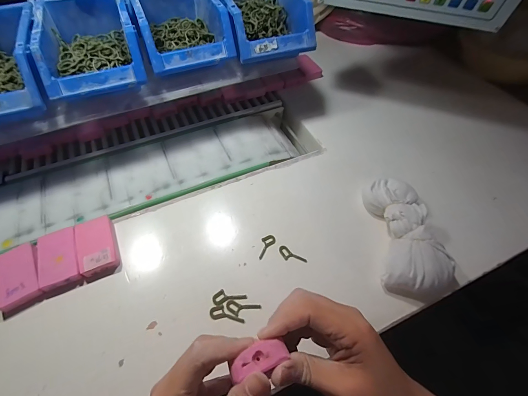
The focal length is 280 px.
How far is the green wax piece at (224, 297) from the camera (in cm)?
33.7
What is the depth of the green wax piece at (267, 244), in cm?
37.6
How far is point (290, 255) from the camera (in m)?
0.365
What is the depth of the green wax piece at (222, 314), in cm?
32.8
